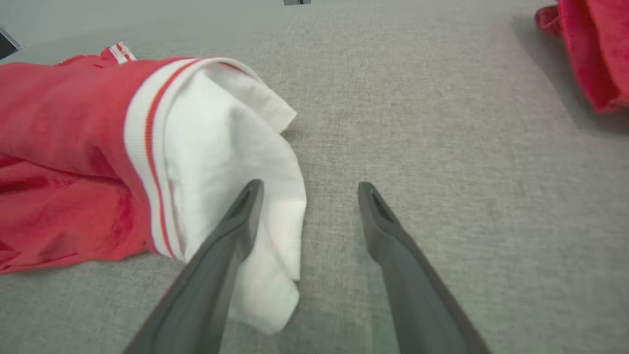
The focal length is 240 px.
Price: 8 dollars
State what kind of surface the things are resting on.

A grey, fabric-like surface

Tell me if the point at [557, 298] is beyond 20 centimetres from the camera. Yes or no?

No.

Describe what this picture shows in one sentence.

A gripper's two dark fingers reach over a grey surface with a red and white piece of fabric on the left and more red fabric at the upper right.

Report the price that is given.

8 dollars

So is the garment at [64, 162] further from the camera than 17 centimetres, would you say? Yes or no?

No.

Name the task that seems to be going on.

Handling or folding cloth

